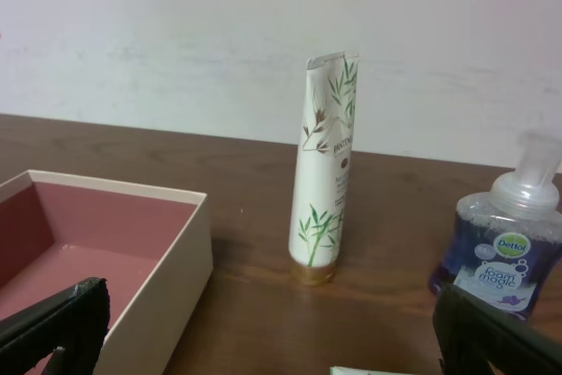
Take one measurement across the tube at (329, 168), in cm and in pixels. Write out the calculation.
Real size ≈ 4.7 cm
Edges: (295, 165), (349, 170)
Size in the image = sqrt((349 - 295)^2 + (170 - 165)^2) = 54 px
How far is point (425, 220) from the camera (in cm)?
42.9
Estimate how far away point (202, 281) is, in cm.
31.5
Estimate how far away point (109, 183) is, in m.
0.317
